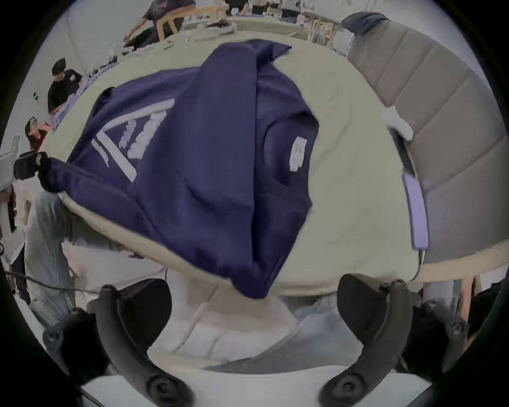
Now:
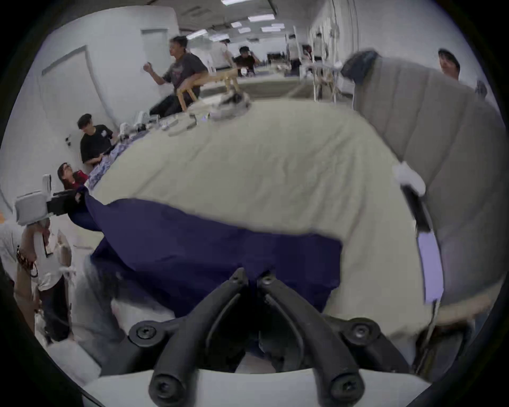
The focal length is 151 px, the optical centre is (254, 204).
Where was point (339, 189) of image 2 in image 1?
[327, 104]
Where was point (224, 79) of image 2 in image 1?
[212, 11]
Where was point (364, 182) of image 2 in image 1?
[353, 108]
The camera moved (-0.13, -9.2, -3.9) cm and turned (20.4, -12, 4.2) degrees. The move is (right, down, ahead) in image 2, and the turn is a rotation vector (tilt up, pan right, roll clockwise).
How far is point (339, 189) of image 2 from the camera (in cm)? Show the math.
Match in image 1: (327, 104)
Lens distortion: too large to triangulate
Depth by eye ≈ 30.2 cm
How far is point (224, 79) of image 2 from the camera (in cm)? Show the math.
Match in image 1: (212, 11)
Lens distortion: too large to triangulate
Depth by eye ≈ 106.3 cm
